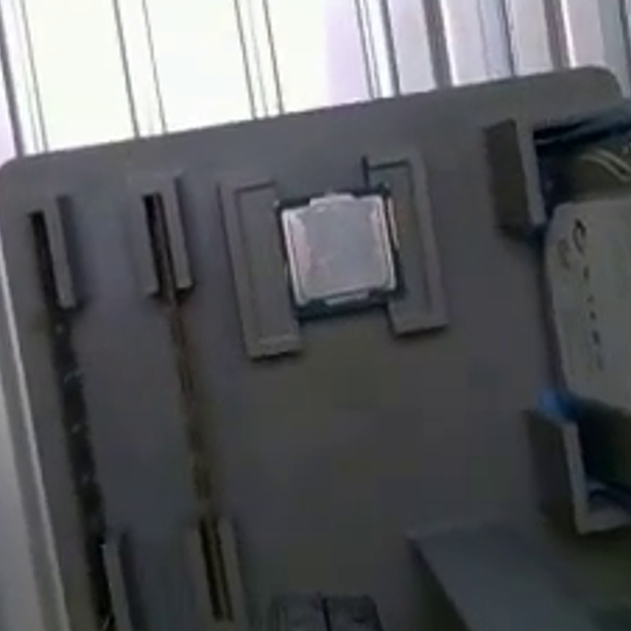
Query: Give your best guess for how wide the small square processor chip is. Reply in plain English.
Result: The real-world width of the small square processor chip is close to 0.034 meters.
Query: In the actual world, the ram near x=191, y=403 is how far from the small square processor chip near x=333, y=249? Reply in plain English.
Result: Measured point to point, the ram and the small square processor chip are 0.068 meters apart.
